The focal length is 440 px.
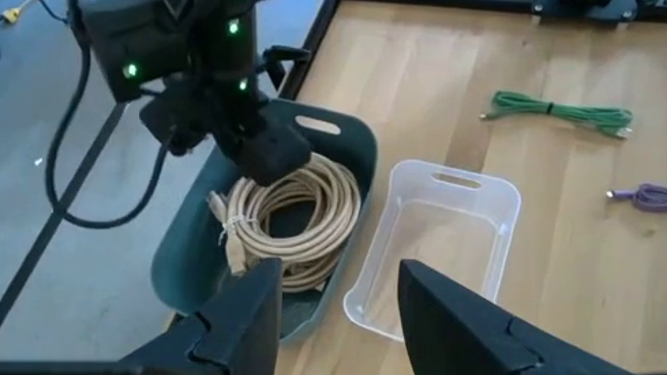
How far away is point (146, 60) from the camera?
315 millimetres

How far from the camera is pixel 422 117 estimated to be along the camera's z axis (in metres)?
0.636

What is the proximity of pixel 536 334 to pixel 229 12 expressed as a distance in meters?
0.315

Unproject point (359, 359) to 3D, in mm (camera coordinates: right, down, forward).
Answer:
(29, 195, 499)

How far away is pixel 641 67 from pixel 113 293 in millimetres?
1625

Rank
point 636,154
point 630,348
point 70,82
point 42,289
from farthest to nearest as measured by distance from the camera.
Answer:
point 70,82 → point 42,289 → point 636,154 → point 630,348

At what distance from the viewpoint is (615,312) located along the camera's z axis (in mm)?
479

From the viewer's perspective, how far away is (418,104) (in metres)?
0.649

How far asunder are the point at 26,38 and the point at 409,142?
8.909 ft

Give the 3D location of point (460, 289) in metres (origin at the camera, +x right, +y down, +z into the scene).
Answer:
(0.025, 0.020, 0.088)

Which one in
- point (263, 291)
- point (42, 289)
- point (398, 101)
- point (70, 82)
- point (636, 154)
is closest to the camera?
point (263, 291)

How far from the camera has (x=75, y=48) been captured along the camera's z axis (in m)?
2.285

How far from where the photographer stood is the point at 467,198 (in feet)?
1.785

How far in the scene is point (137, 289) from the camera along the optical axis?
1.536m

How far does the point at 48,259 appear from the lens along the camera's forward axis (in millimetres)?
1672

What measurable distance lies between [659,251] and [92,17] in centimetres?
58.7

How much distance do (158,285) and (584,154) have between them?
52.9cm

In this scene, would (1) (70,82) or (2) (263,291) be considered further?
(1) (70,82)

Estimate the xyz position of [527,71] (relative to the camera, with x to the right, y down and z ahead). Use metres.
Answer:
(0.268, -0.161, 0.641)

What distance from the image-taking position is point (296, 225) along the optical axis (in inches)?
22.82

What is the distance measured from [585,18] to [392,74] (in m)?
0.270

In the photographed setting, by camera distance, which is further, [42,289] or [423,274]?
[42,289]

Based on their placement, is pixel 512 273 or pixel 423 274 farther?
pixel 512 273
